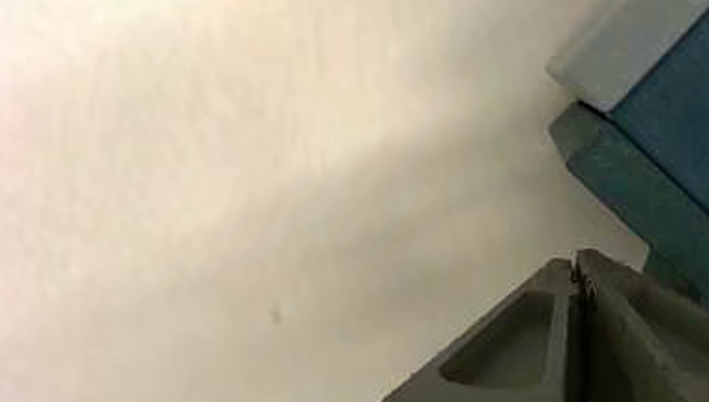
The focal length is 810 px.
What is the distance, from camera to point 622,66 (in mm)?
128

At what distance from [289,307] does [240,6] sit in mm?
82

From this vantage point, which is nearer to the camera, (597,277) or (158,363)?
(597,277)

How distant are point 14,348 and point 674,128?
0.645 feet

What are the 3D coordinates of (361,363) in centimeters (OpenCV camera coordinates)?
(0.3, 4.5, 23.1)

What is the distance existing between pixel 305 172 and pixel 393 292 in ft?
0.132

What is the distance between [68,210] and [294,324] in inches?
2.70

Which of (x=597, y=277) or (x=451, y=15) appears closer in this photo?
(x=597, y=277)

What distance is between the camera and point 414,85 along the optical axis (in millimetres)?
216

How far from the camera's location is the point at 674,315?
4.02 inches

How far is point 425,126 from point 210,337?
8.4cm

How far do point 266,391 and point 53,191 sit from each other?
0.079 metres

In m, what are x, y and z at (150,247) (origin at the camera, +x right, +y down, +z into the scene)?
(-0.054, 0.012, 0.237)

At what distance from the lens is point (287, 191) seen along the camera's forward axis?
0.228 metres

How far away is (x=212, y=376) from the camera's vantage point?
0.240 m

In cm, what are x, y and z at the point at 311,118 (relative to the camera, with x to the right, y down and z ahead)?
(-1.1, -2.2, 22.3)

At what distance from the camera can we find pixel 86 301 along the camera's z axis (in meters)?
0.243

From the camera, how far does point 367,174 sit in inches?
8.77

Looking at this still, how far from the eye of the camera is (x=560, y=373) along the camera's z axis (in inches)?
3.58

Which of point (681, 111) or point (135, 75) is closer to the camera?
point (681, 111)

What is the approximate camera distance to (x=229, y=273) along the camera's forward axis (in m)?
0.234
